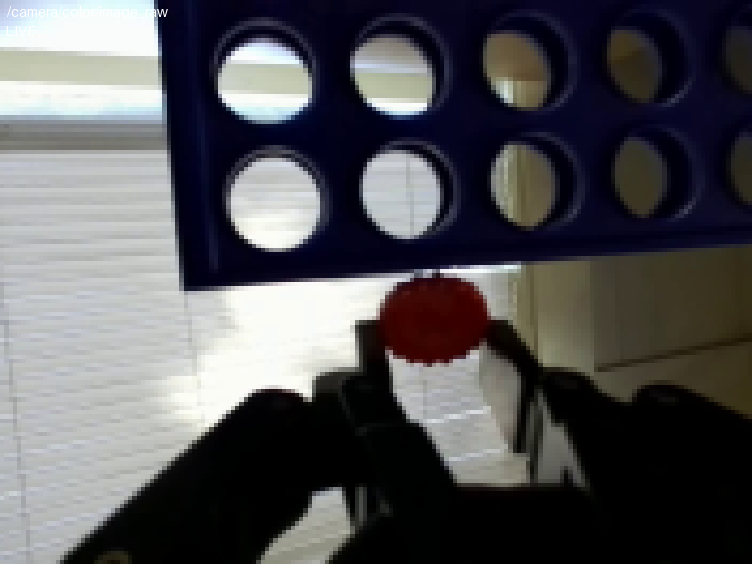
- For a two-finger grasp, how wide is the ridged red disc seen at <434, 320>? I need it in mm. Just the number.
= 30
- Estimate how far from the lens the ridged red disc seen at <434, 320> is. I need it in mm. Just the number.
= 155
